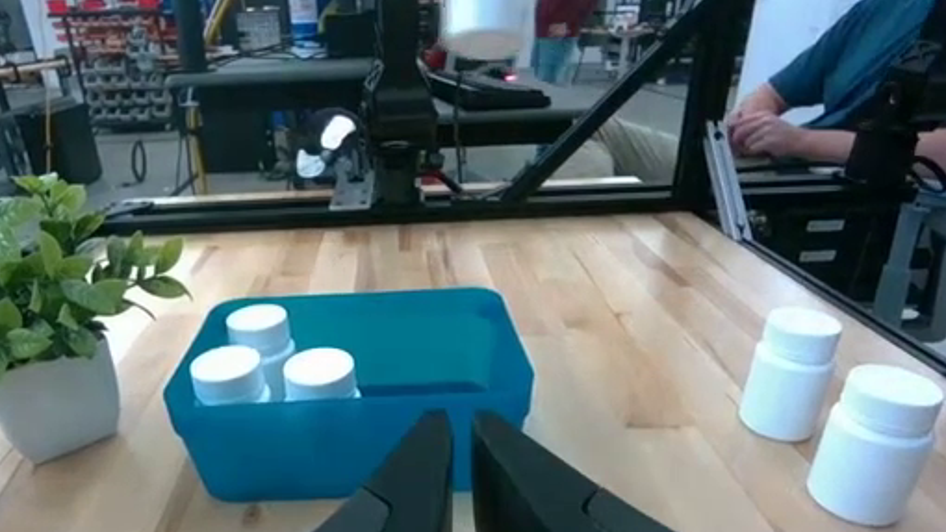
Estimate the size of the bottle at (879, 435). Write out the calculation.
Real size ~ 7.8 cm
Endpoints: (850, 519), (903, 370)
Size in pixels = sqrt((903 - 850)**2 + (519 - 370)**2) = 158 px
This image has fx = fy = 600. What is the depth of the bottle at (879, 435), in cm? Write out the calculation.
Distance = focal length * real size / size in pixels = 600 * 7.8 / 158 = 29.6 cm
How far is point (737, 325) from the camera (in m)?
0.499
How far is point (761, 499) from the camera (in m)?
0.312
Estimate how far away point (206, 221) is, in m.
0.773
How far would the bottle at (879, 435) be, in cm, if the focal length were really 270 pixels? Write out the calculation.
Distance = focal length * real size / size in pixels = 270 * 7.8 / 158 = 13.3 cm
